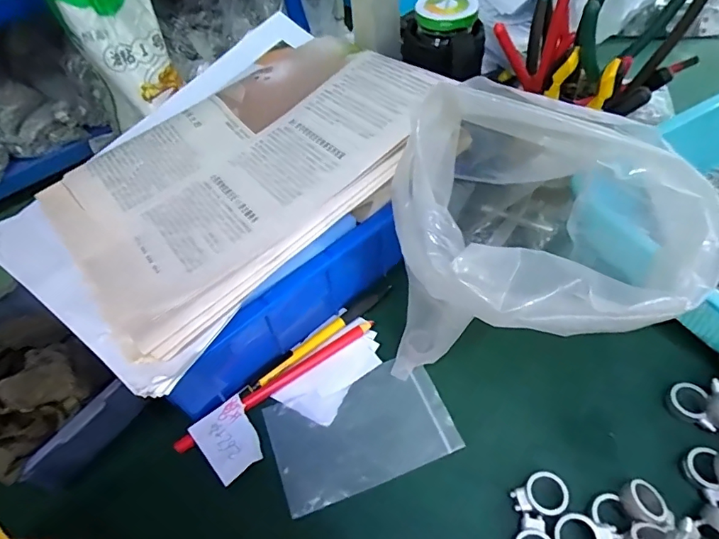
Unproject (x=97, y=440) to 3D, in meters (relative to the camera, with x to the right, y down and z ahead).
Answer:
(-0.182, 0.119, 0.335)

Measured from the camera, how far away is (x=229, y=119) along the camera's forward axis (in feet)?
1.27

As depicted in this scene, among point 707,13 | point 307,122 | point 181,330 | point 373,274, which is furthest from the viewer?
point 707,13

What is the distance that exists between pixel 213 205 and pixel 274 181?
0.153 ft

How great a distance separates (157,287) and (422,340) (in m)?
0.19

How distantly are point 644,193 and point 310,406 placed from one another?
26.3cm

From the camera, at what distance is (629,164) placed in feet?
0.88

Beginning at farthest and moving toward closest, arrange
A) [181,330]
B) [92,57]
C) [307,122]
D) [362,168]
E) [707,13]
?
1. [92,57]
2. [707,13]
3. [307,122]
4. [362,168]
5. [181,330]

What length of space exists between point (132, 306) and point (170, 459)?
11.4 cm

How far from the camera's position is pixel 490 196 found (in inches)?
15.78

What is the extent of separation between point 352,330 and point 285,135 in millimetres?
161

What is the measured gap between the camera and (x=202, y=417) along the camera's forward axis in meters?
0.36

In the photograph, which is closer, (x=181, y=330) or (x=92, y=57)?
(x=181, y=330)

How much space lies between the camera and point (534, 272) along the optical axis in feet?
0.85

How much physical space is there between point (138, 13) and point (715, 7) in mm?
1253

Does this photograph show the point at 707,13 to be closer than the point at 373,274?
No

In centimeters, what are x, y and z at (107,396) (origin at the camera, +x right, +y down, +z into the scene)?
(-16.7, 8.5, 32.0)

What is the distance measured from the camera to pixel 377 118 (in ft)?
1.12

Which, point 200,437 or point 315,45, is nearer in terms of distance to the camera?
point 200,437

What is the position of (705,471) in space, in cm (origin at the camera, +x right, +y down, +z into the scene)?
(21.9, 12.7, 30.4)

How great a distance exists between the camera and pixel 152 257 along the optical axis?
0.33 meters

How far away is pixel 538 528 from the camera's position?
0.966 feet

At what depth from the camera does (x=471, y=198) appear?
39.8 centimetres
